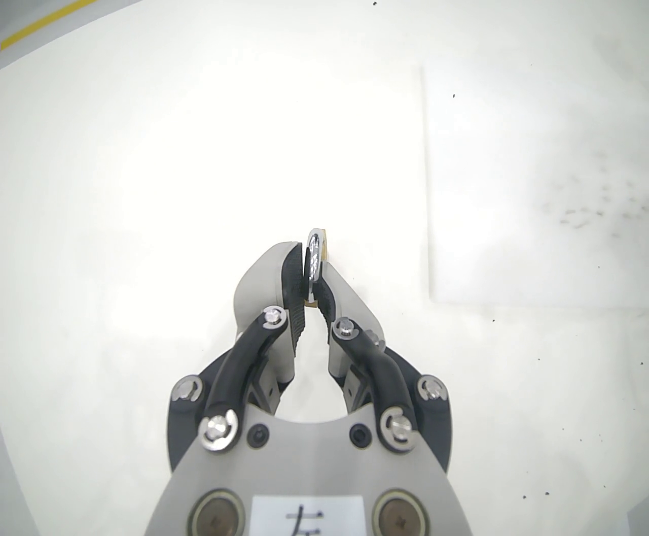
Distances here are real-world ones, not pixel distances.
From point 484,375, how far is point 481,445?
0.052 m

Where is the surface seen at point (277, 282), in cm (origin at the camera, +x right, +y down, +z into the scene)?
(-1.4, 0.5, 9.1)

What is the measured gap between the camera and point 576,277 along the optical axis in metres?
0.175

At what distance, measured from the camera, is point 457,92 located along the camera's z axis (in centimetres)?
19.2

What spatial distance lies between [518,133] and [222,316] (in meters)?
0.276

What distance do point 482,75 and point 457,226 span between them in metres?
0.138

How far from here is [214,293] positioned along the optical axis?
0.177 m

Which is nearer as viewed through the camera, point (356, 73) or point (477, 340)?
point (477, 340)

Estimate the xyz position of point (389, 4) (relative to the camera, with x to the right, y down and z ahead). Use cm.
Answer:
(6.8, -24.1, 20.3)

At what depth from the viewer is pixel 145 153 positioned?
7.38 inches

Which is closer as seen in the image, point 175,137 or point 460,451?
point 460,451

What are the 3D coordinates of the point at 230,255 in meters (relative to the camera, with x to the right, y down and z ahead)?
(-0.062, -0.010, 0.180)

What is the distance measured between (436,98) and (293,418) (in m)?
0.271

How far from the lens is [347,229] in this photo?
0.181 m

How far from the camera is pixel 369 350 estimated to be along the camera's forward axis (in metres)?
0.080

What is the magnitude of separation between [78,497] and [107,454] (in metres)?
0.050

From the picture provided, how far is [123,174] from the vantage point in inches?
7.31

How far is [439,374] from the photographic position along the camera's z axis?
0.172 m

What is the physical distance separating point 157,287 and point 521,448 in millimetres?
299

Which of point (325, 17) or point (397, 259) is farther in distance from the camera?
point (325, 17)

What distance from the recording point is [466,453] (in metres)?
0.167
